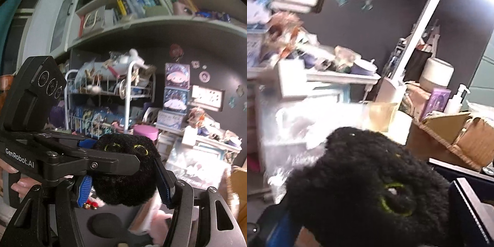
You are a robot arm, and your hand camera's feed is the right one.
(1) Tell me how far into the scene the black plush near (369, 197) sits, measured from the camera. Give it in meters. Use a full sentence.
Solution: The black plush near (369, 197) appears at a camera distance of 0.093 m.
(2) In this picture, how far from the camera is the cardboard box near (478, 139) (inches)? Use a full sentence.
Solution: From where the picture was taken, the cardboard box near (478, 139) is about 15.0 in away.
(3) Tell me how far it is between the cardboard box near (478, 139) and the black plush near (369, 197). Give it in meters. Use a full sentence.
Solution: In the real scene, the cardboard box near (478, 139) and the black plush near (369, 197) are separated by 0.342 m, point to point.
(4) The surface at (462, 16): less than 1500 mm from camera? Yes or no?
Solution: yes
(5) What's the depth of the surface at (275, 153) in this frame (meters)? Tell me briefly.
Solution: The surface at (275, 153) is at a depth of 0.326 m.
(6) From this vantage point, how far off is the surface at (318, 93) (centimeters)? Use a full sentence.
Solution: In camera coordinates, the surface at (318, 93) has a depth of 41.2 cm.
